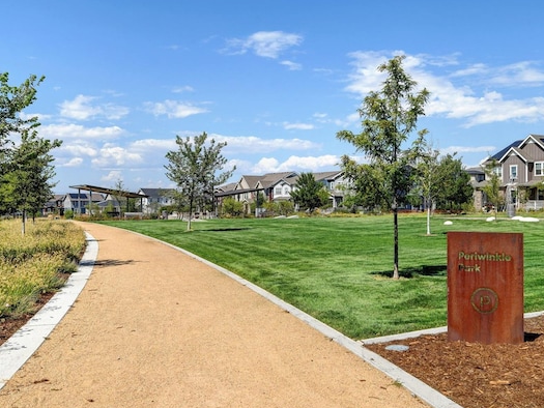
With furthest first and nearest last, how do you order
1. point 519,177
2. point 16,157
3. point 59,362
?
point 519,177, point 16,157, point 59,362

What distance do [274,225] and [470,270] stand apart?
31.9 meters

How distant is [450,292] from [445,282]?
520 centimetres

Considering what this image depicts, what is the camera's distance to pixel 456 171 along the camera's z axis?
60.6m

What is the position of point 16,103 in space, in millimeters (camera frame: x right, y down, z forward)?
(-7247, -2860, 14626)

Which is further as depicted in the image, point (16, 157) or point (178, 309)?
point (16, 157)

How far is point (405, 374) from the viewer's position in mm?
5958

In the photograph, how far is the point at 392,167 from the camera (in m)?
11.8

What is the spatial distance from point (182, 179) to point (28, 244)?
15.5m

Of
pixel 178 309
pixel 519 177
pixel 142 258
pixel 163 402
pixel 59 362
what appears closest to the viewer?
pixel 163 402

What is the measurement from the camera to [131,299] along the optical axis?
11.0m

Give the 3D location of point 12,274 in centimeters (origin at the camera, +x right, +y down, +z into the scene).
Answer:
(-586, 161, 1163)

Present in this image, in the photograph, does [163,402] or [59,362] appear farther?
[59,362]

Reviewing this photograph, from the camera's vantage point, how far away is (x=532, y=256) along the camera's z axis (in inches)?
655

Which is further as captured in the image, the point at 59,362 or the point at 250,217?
the point at 250,217

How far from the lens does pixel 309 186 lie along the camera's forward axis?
6633 cm

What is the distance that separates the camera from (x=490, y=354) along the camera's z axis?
6520 mm

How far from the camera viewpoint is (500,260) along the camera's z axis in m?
6.89

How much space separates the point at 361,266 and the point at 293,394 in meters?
10.1

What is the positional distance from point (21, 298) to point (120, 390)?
5357 mm

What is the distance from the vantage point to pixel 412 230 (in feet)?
100

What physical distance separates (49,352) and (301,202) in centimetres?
5980

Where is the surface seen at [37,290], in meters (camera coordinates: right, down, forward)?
(-5.04, 1.87, 11.06)
